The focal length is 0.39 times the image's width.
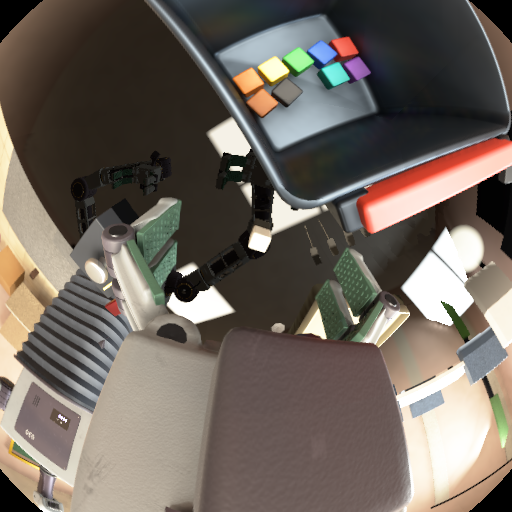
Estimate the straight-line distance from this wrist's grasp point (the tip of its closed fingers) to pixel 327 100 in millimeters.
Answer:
159

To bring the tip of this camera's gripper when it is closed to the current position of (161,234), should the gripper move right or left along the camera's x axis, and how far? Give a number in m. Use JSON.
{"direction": "left", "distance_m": 0.051}

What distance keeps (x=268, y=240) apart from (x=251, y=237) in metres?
0.02

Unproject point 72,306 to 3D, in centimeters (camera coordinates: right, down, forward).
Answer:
(-52.7, 14.5, 39.3)

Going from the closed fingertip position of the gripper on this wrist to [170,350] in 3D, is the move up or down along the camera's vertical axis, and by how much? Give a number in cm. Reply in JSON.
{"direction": "down", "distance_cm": 2.3}

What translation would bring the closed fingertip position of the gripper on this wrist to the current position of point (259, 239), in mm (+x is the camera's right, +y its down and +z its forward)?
(3, -17, 78)

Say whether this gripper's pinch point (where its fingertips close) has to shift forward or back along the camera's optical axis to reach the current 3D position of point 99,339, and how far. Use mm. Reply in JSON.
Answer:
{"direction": "forward", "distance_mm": 245}

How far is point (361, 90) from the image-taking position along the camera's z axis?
12.8 centimetres

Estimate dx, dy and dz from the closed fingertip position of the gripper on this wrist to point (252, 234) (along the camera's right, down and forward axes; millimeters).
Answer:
(-5, -23, 80)

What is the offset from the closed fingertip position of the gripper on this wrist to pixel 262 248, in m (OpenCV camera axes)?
(0.006, -0.008, 0.084)

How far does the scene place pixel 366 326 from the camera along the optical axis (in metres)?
0.07

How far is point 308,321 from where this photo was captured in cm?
29.4

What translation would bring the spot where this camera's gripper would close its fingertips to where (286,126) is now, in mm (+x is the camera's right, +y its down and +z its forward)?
(27, -120, 23)

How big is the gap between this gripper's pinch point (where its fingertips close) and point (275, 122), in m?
0.13

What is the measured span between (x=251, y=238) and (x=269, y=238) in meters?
0.02

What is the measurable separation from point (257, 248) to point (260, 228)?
0.075ft

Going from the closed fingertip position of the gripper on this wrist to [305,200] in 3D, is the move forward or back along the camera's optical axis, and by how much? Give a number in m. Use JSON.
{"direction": "back", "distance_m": 0.080}

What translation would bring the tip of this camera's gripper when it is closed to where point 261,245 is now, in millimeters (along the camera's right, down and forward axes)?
(5, -11, 82)

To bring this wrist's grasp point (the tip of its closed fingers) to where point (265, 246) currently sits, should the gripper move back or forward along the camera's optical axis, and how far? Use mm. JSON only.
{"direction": "forward", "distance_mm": 83}

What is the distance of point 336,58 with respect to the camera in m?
0.11
